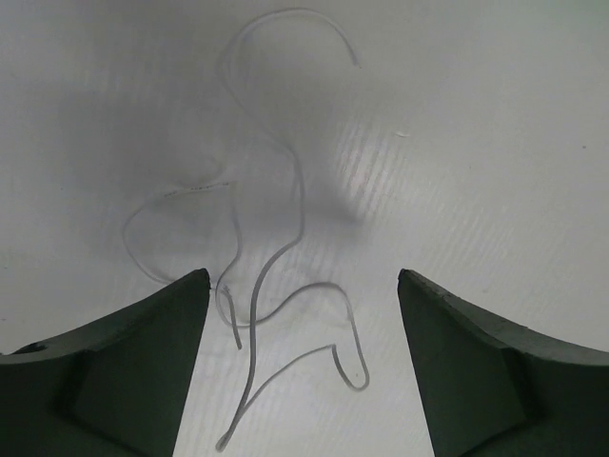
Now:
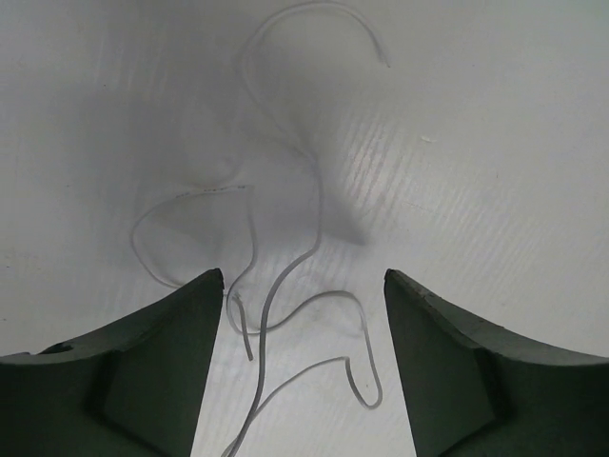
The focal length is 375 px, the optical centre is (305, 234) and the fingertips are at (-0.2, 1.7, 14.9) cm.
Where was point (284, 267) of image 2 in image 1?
[270, 260]
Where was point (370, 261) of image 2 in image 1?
[353, 252]
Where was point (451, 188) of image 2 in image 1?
[427, 180]
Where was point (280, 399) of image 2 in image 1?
[271, 390]
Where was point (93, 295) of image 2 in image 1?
[88, 291]
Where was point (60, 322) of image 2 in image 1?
[56, 318]
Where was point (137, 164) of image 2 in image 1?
[126, 165]
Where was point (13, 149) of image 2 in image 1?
[10, 154]
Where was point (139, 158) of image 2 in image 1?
[128, 160]
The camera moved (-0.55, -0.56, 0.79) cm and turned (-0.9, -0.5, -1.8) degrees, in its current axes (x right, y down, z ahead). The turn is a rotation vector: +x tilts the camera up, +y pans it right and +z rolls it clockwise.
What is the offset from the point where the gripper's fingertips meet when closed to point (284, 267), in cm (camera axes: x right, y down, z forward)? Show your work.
In image 1: (270, 260)
Lens distortion: small
With the camera's turn undone = (270, 260) rotated by (0.9, 0.5, 1.8) degrees = (273, 253)
Parallax in y = 253 − 267 = -14 px
Pixels from centre = 253 − 234 = 19 px
Depth = (focal length × move down − pixels from centre × move ahead) ÷ parallax = (375 × (-0.56) − 19 × 0.79) ÷ (-14) = (-210 − 15.01) ÷ (-14) = -225.01 ÷ (-14) = 16.1 cm
Right of the camera = (x − centre x) × depth ÷ focal length = (284 − 305) × 16.1 ÷ 375 = -0.9 cm
Down from the camera = (y − centre y) × depth ÷ focal length = (267 − 234) × 16.1 ÷ 375 = 1.4 cm
From the fingertips = (right, down, depth) − fingertips = (-0.9, 1.4, 16.1) − (-0.2, 1.7, 14.9) = (-0.7, -0.3, 1.2) cm
Would the fingertips close on that exact spot? maybe
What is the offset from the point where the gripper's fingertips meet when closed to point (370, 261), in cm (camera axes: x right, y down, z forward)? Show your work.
In image 1: (353, 252)
Lens distortion: small
With the camera's turn undone = (353, 252) rotated by (0.9, 0.5, 1.8) degrees = (356, 248)
Parallax in x = 356 − 370 = -14 px
Pixels from centre = 356 − 305 = 51 px
Depth = (focal length × move right − pixels from centre × move ahead) ÷ parallax = (375 × (-0.55) − 51 × 0.79) ÷ (-14) = (-206.25 − 40.29) ÷ (-14) = -246.54 ÷ (-14) = 17.6 cm
Right of the camera = (x − centre x) × depth ÷ focal length = (370 − 305) × 17.6 ÷ 375 = 3.1 cm
Down from the camera = (y − centre y) × depth ÷ focal length = (261 − 234) × 17.6 ÷ 375 = 1.3 cm
From the fingertips = (right, down, depth) − fingertips = (3.1, 1.3, 17.6) − (-0.2, 1.7, 14.9) = (3.3, -0.4, 2.7) cm
Would the fingertips close on that exact spot? no
